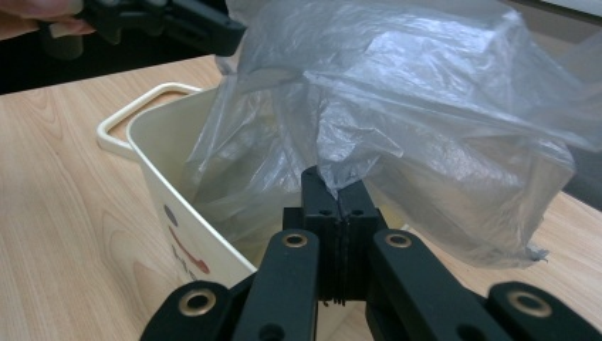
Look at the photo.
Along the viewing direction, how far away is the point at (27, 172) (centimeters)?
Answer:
32.3
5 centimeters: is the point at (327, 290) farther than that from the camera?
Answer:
Yes.
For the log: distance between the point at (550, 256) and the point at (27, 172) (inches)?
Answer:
22.2
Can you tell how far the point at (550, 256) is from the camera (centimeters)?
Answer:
32.8
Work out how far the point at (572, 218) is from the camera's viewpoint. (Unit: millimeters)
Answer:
379
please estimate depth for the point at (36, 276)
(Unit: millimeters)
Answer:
247
